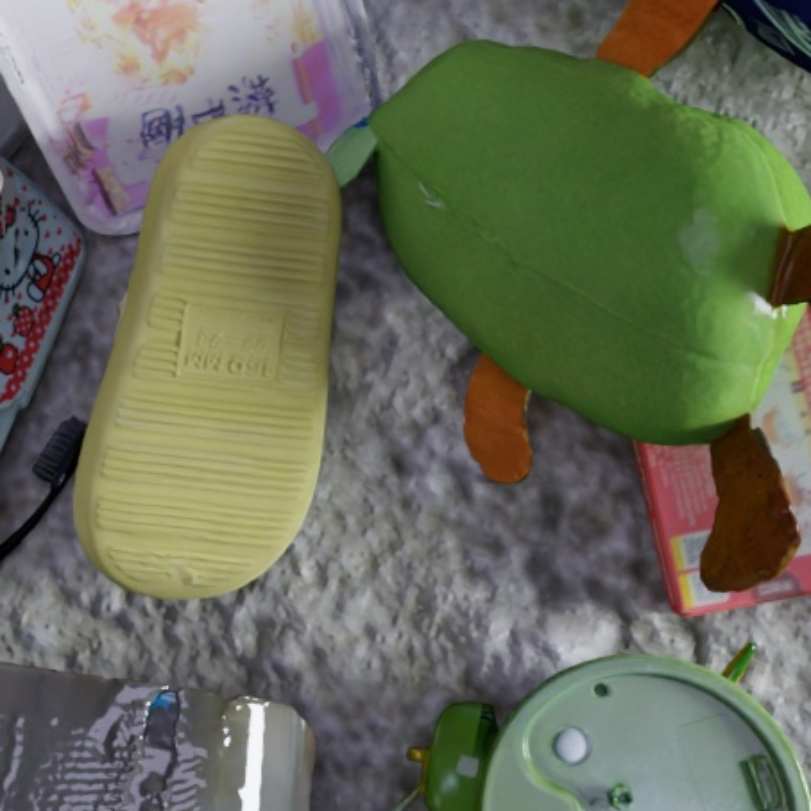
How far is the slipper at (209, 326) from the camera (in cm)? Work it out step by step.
Edge pixels: (285, 124), (166, 599)
Physical size across the view ≈ 19.3 cm
Apparent size = √((285 − 166)² + (599 − 124)²) = 490 px
Focal length ≈ 1640 px
Distance from the camera = focal length × physical size ÷ apparent size = 1640 × 19.3 ÷ 490 = 64.6 cm
